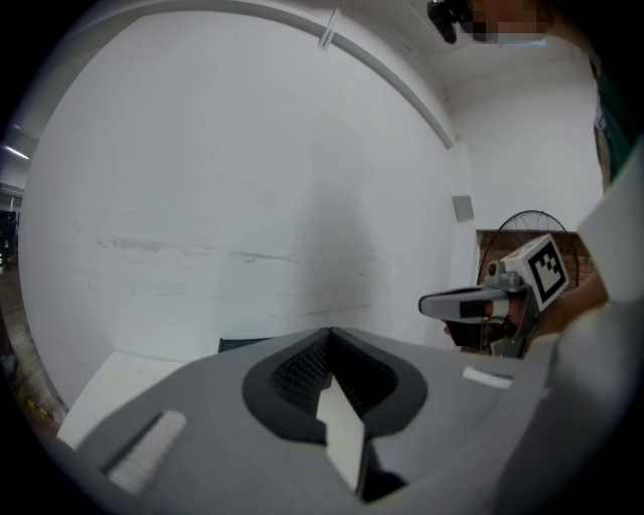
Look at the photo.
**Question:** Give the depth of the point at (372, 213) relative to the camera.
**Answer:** About 19.3 inches.

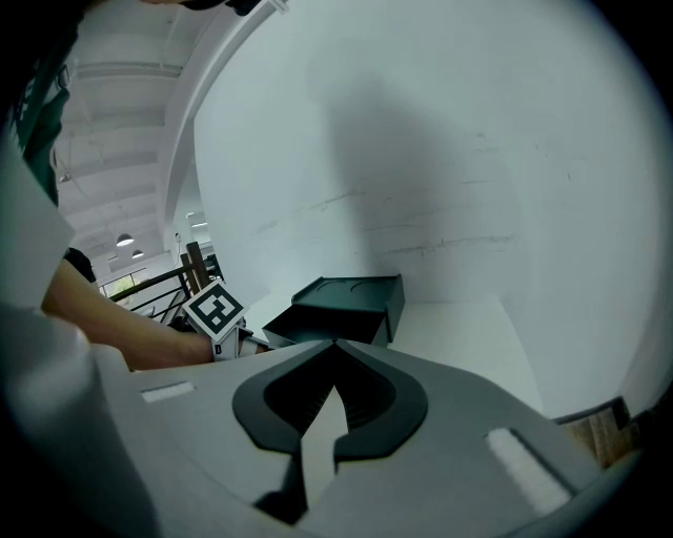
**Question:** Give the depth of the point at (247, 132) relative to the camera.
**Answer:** About 17.8 inches.

